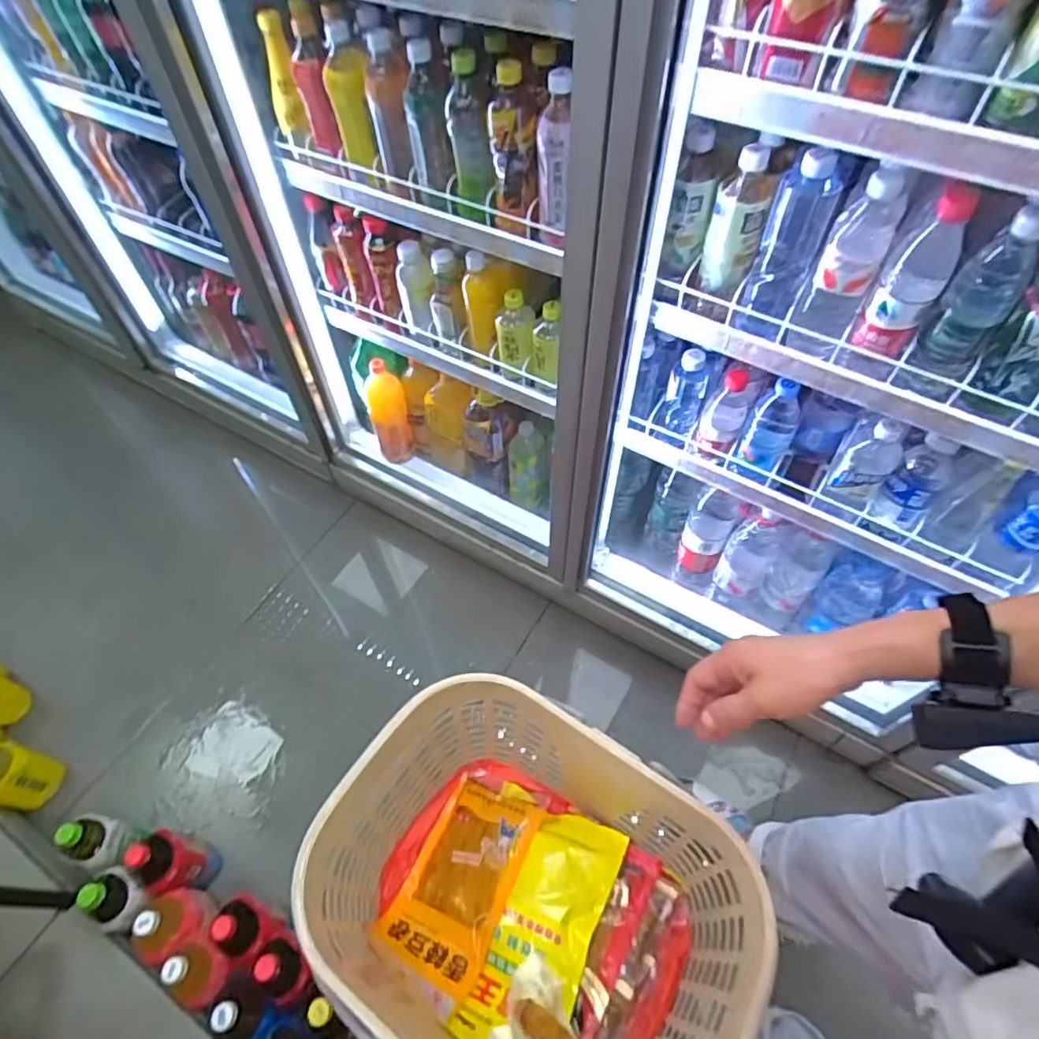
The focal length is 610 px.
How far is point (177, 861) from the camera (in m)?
0.998
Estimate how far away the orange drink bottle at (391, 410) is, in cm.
135.6
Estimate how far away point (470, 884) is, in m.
0.680
